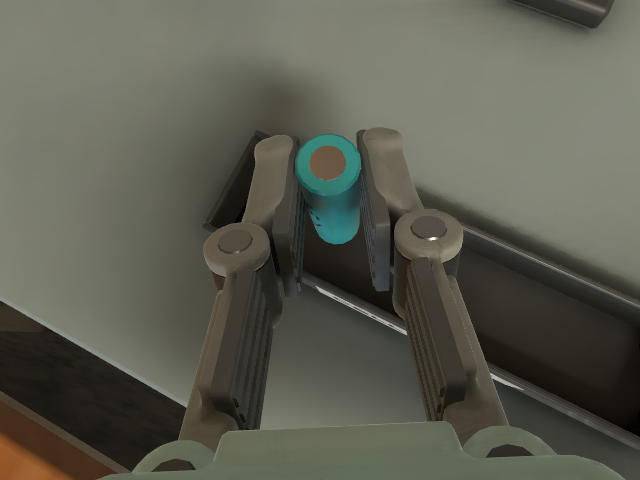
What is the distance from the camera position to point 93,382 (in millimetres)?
573

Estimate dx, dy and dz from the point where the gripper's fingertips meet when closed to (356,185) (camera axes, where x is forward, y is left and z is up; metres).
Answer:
(-0.009, -0.007, 0.001)

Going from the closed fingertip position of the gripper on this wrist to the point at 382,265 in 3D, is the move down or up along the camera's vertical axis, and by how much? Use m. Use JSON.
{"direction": "down", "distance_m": 0.020}

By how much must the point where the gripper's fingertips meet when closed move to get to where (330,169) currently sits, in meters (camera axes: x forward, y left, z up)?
(-0.013, 0.001, 0.005)

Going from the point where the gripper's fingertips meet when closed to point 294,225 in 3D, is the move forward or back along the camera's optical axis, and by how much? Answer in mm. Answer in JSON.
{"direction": "back", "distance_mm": 20}

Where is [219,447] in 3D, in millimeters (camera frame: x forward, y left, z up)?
(62, 14, -28)

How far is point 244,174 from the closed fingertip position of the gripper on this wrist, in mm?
82

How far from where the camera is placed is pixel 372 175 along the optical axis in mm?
120

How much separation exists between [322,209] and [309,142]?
0.069 ft

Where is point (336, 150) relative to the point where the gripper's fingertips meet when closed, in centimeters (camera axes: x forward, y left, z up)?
(-1.2, -0.1, 1.0)

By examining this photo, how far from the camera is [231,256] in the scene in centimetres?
10.1

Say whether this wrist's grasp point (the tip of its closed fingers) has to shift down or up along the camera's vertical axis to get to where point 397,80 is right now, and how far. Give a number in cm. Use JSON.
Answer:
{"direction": "up", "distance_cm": 6.8}

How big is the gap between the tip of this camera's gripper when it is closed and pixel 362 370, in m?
0.103

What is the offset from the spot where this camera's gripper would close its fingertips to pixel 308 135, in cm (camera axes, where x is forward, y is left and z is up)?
(9.8, 0.9, 3.9)

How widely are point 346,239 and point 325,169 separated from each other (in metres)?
0.061

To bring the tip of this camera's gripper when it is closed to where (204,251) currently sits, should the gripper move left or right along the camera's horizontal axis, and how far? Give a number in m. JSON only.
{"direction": "left", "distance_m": 0.029}

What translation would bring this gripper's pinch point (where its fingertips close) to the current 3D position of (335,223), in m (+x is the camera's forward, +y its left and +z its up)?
(0.016, -0.002, -0.008)

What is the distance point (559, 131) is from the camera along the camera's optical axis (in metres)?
0.224

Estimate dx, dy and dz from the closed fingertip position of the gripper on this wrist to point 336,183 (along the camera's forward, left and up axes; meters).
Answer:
(-0.014, -0.001, 0.001)
